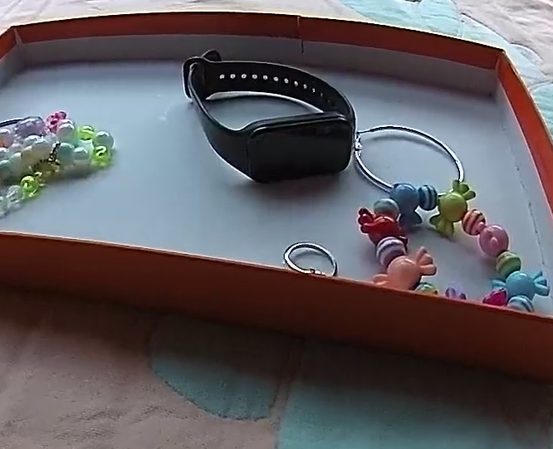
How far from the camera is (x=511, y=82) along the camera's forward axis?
0.792ft

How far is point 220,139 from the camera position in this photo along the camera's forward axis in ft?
0.66

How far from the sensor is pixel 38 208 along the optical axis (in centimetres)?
19.5

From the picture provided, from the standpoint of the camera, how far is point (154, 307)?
0.510 ft

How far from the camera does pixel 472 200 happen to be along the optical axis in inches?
8.03

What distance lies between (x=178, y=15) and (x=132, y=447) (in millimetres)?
243

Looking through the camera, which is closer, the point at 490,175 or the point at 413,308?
the point at 413,308

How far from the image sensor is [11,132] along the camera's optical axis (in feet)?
0.75

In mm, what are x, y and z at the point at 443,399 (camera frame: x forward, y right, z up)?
(139, 51, -48)

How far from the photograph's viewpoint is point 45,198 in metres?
0.20

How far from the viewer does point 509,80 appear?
0.24 m

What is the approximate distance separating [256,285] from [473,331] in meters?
0.06

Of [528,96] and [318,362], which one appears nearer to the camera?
[318,362]

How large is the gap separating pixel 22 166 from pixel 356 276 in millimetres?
151

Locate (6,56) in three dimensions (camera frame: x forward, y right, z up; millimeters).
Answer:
(283, -162, 117)

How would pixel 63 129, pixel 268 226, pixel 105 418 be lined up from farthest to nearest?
pixel 63 129, pixel 268 226, pixel 105 418

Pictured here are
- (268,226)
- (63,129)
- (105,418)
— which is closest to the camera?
(105,418)

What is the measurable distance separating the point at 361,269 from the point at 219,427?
74 mm

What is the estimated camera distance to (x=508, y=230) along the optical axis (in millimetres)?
192

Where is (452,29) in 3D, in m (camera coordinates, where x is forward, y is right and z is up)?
(0.360, 0.142, 0.153)

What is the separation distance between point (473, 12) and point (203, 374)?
392 mm

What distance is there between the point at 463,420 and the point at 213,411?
7.4 centimetres
